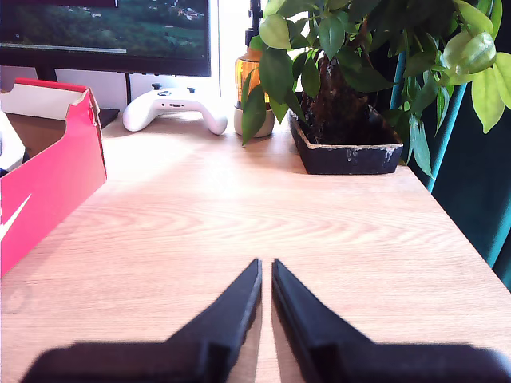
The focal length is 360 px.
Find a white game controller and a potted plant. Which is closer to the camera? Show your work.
White game controller: pixel (158, 101), depth ≈ 56.4 cm
Potted plant: pixel (444, 37), depth ≈ 39.4 cm
Depths: 39.4 < 56.4
Closer to the camera: potted plant
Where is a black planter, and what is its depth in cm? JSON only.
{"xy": [320, 159], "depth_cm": 45.0}
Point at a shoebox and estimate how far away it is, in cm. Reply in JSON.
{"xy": [52, 116], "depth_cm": 39.0}
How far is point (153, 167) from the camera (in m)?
0.467
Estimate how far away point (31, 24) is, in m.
0.418
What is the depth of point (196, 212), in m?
0.386
